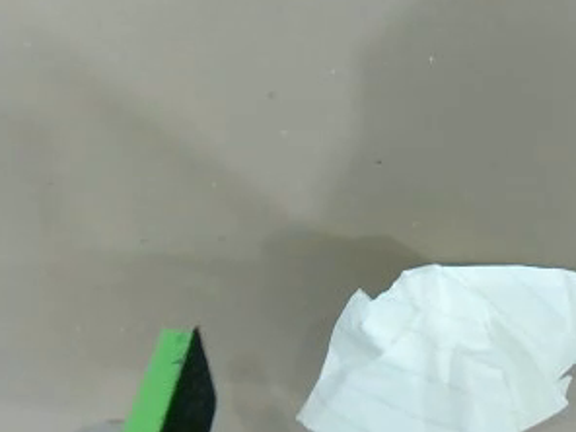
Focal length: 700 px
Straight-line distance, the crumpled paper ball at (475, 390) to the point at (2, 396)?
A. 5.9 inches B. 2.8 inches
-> A.
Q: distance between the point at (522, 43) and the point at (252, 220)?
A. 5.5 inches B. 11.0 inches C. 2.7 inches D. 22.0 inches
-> C.
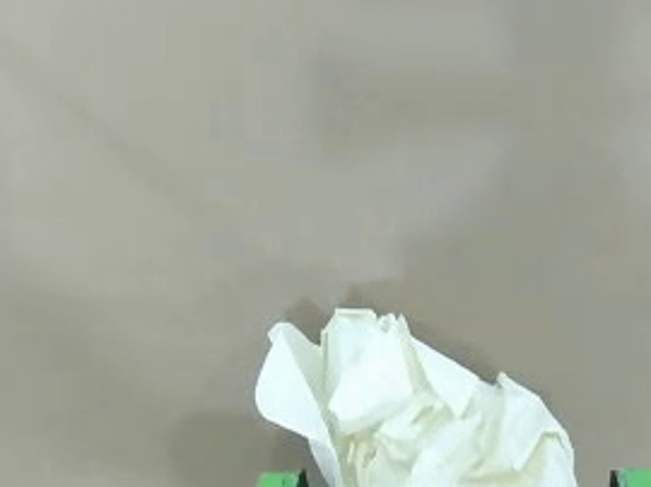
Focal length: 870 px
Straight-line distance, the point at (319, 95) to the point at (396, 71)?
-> 0.6 inches
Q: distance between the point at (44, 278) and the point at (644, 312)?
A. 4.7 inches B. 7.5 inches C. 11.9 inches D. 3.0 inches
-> A.
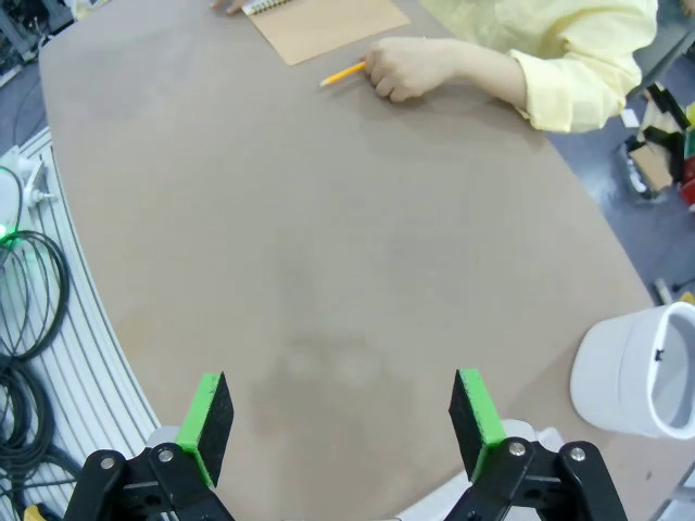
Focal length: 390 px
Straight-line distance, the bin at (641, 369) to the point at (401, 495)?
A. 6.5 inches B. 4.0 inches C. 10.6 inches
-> C.
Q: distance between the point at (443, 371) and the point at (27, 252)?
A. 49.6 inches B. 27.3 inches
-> B.
